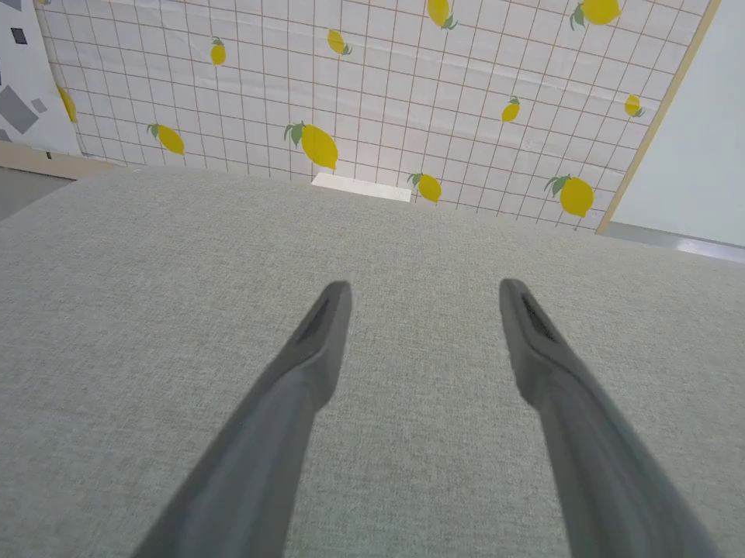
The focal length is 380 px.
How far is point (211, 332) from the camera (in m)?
0.19
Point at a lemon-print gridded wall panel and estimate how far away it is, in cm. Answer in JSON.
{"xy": [379, 93], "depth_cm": 74.4}
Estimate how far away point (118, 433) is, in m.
0.15
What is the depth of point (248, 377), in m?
0.17
